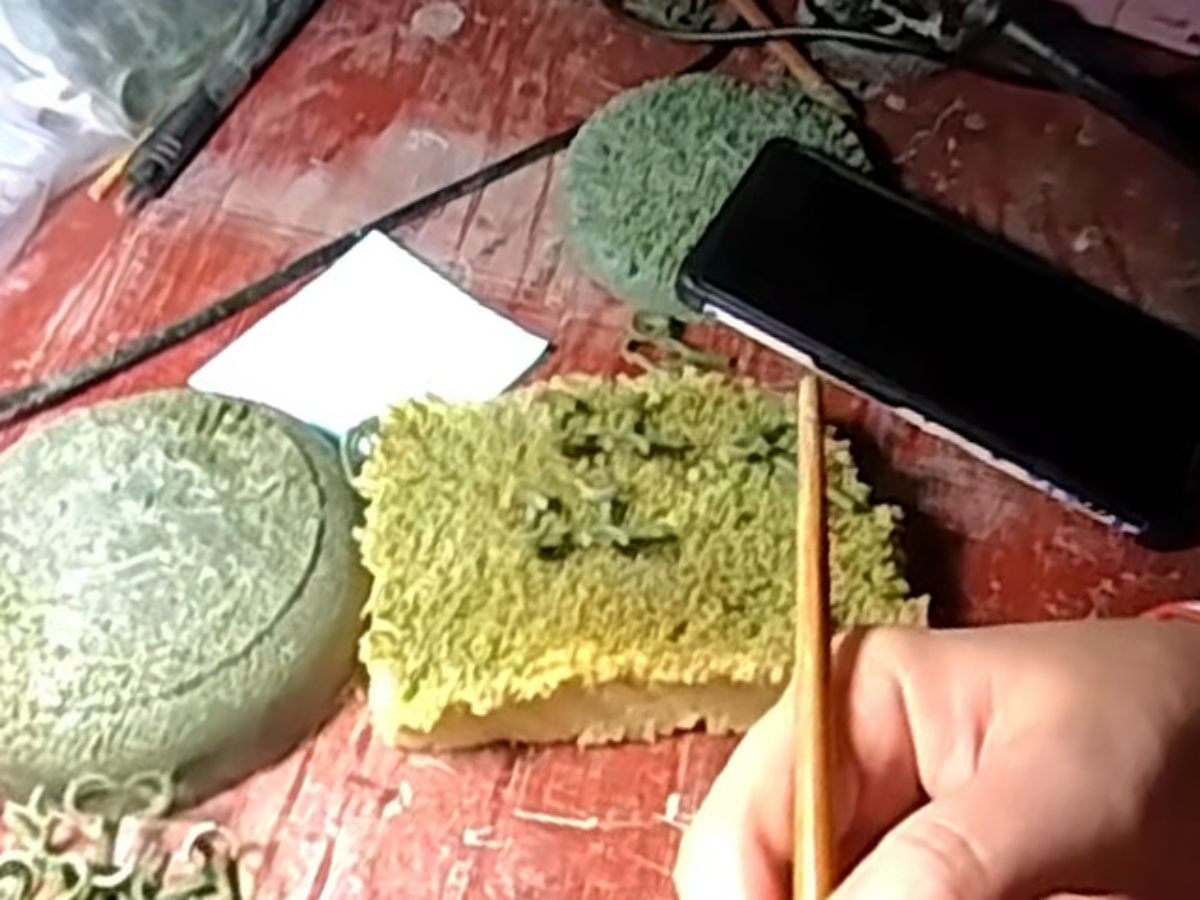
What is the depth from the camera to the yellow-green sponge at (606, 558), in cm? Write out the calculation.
Opposite edges: (360, 636), (925, 601)
Physical size across the view ≈ 14.7 cm
Size in the image = √((925 − 360)² + (636 − 601)²) = 566 px
Focal length ≈ 1330 px
Depth = focal length × physical size / size in the image = 1330 × 14.7 / 566 = 34.5 cm
